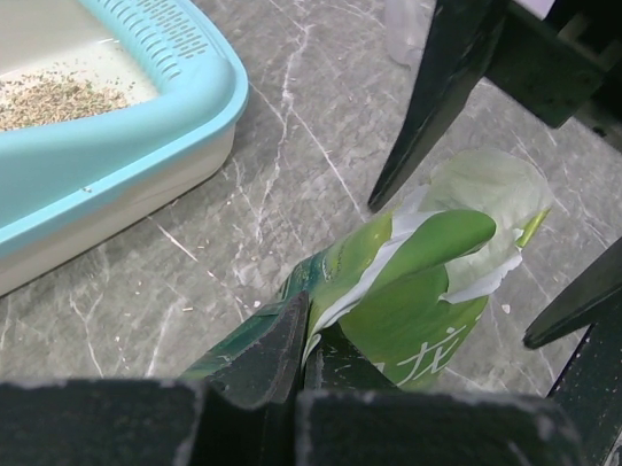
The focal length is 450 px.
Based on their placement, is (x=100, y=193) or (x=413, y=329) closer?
(x=413, y=329)

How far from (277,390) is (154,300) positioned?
384mm

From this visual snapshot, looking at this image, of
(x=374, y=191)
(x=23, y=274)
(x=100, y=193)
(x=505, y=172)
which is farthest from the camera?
(x=23, y=274)

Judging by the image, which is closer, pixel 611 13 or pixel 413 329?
pixel 611 13

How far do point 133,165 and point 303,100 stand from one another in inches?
10.03

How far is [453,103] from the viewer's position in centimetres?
16.8

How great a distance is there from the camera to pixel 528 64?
0.168 m

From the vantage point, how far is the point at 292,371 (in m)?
0.085

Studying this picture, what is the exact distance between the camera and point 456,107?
0.175 meters

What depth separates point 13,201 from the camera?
34.9cm

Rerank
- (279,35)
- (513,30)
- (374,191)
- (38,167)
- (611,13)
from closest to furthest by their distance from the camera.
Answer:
1. (611,13)
2. (513,30)
3. (374,191)
4. (38,167)
5. (279,35)

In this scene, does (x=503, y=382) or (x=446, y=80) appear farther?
(x=503, y=382)

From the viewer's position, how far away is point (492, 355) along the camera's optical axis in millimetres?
408

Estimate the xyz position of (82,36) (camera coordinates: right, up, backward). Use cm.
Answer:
(-28.8, 24.8, -58.7)

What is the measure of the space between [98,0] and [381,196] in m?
0.476

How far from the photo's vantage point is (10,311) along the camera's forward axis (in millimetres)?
419

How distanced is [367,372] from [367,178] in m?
0.439

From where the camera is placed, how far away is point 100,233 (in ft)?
1.443

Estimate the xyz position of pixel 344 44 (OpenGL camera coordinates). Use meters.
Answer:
(0.048, 0.262, -0.633)

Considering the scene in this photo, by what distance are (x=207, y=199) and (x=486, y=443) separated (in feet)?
1.571

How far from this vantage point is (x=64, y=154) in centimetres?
35.2

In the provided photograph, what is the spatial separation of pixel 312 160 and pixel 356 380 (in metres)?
0.456

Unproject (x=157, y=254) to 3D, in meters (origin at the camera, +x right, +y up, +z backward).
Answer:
(-0.153, -0.022, -0.454)
